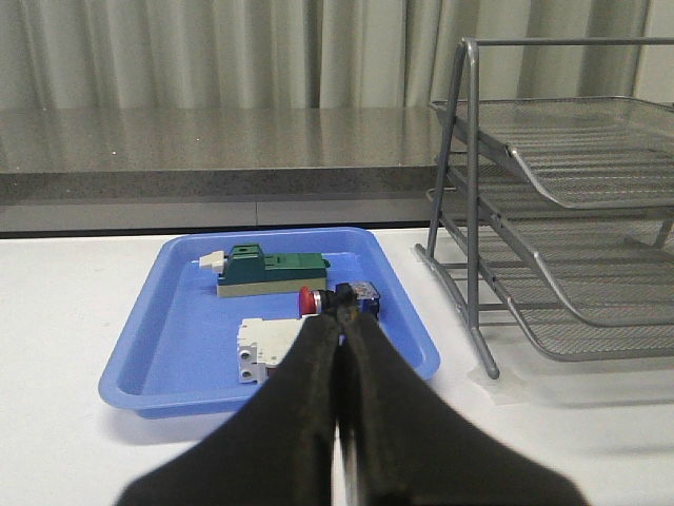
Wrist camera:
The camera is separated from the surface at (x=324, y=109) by 123.9 centimetres.
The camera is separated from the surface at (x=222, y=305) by 55.2 centimetres.
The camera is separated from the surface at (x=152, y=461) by 36.0 centimetres.
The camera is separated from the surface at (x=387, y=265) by 57.8 centimetres.
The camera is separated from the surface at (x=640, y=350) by 39.1 centimetres.
